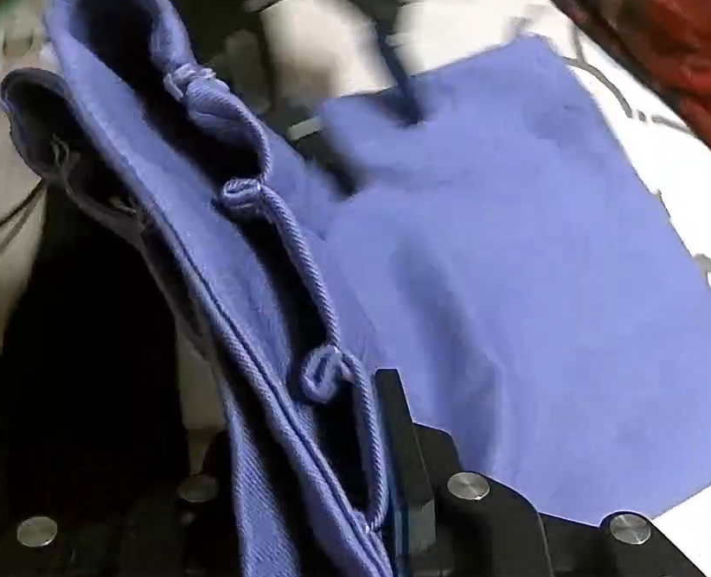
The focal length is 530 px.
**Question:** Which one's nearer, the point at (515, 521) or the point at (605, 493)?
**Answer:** point at (515, 521)

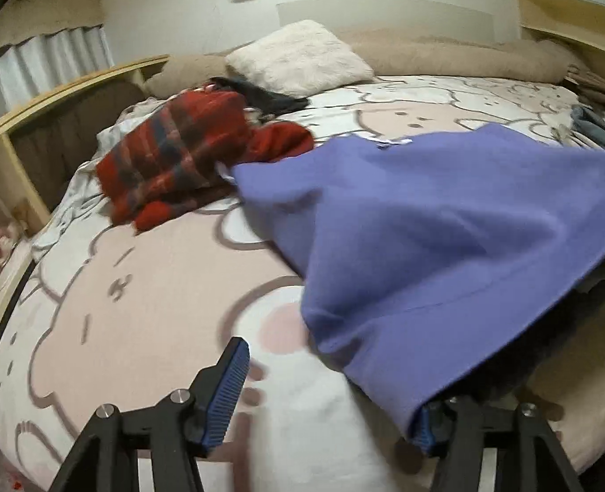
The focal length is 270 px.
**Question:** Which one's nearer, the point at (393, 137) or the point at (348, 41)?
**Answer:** point at (393, 137)

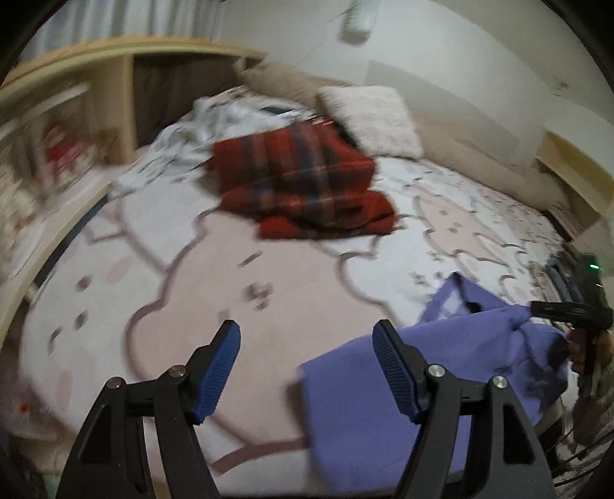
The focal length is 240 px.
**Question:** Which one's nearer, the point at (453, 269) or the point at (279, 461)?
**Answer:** point at (279, 461)

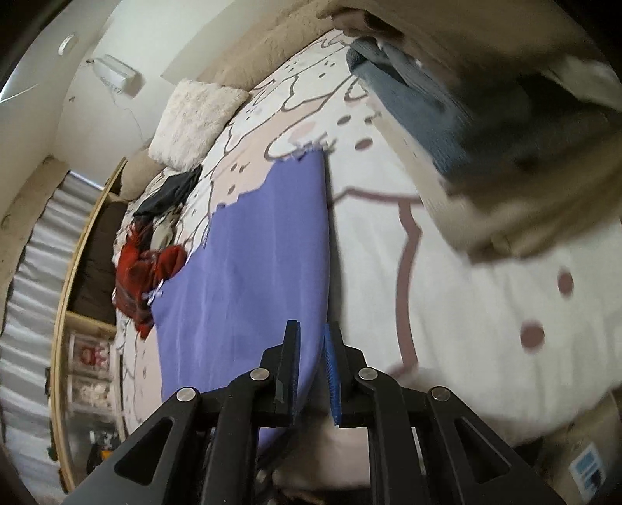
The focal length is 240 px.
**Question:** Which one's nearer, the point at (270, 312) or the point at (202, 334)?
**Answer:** point at (270, 312)

